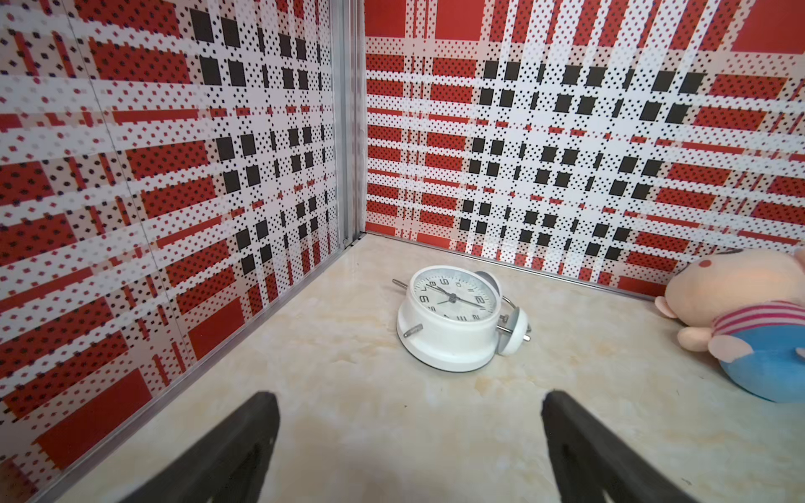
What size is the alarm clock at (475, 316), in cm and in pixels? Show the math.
Real span ≈ 13.1 cm
Edge pixels: (396, 321), (525, 314)
Apparent span = sqrt((525 - 396)^2 + (321 - 314)^2) = 129 px
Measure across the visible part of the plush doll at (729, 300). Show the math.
Real span ≈ 13.5 cm
Edge pixels: (729, 250), (729, 376)
Apparent span = 376 - 250 = 126 px
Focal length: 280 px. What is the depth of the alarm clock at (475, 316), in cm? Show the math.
Distance from the camera = focal length * real span / apparent span = 280 * 13.1 / 129 = 28.4 cm
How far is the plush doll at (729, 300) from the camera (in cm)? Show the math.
Distance from the camera = focal length * real span / apparent span = 280 * 13.5 / 126 = 30.0 cm
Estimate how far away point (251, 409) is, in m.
0.090
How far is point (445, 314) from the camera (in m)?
0.286
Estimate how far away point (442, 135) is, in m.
0.478
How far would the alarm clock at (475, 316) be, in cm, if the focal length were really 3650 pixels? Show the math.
Distance from the camera = focal length * real span / apparent span = 3650 * 13.1 / 129 = 370.7 cm
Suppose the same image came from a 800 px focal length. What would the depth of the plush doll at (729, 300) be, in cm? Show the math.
Distance from the camera = focal length * real span / apparent span = 800 * 13.5 / 126 = 85.7 cm
